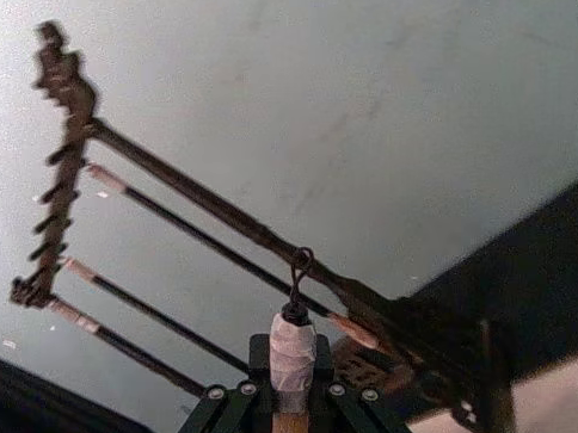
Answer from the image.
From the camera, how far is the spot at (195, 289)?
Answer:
Depth: 64.4 centimeters.
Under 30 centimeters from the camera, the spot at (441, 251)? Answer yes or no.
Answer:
No.
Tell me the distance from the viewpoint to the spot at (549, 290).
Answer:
34.8 centimeters, roughly.
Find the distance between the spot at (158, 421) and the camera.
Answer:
Maybe 101.6 centimeters.
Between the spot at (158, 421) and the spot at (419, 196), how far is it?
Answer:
Just about 84.0 centimeters.
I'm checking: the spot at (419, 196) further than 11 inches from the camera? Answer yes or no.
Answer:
Yes.
